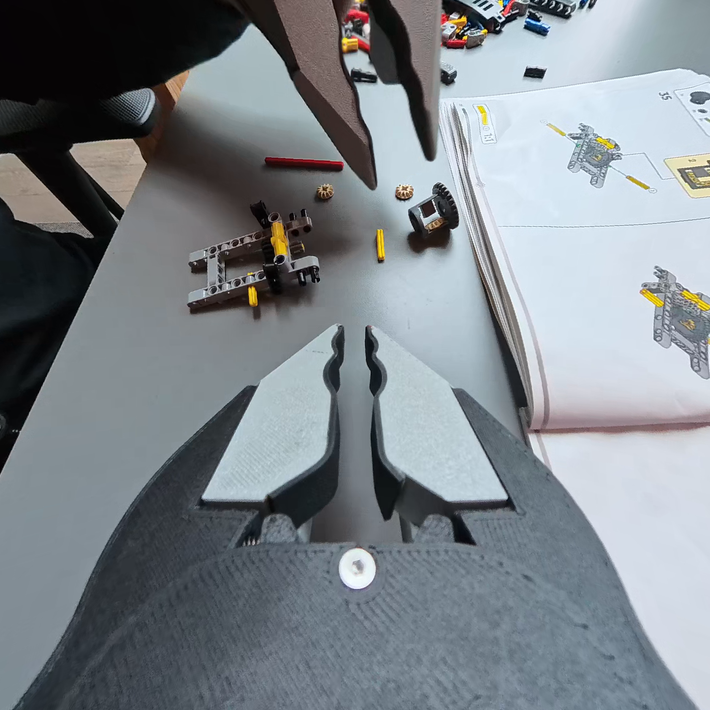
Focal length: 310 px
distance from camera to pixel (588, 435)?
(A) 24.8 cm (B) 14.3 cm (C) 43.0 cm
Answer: B
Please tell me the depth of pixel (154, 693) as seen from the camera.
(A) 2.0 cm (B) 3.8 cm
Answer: B
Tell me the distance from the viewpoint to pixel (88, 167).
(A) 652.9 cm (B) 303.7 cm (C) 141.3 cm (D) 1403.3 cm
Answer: C
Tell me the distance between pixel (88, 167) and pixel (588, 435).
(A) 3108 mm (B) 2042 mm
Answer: B
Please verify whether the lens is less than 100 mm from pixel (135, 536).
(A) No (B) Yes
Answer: B
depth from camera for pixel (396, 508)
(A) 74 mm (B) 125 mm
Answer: A
